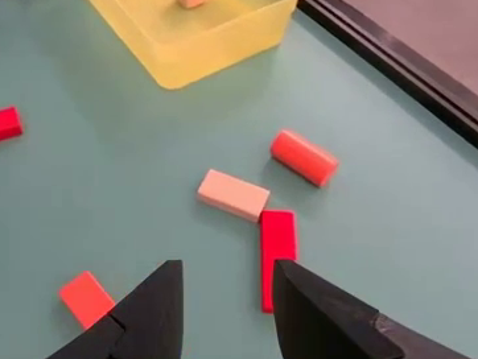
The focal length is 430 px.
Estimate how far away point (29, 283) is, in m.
0.366
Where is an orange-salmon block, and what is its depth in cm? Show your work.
Position in the image: (233, 194)
Edge pixels: (202, 182), (264, 207)
Size in pixels = √((264 - 202)² + (207 - 182)²) = 67 px
Real size ≈ 6.1 cm
Depth = focal length × real size / size in pixels = 430 × 6.1 / 67 = 39.1 cm
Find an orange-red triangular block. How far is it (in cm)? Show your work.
Position in the image: (83, 296)
Edge pixels: (71, 310), (101, 288)
Size in pixels = √((101 - 71)² + (310 - 288)²) = 37 px
Real size ≈ 2.8 cm
Depth = focal length × real size / size in pixels = 430 × 2.8 / 37 = 32.5 cm
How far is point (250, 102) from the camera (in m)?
0.474
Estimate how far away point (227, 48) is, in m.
0.474
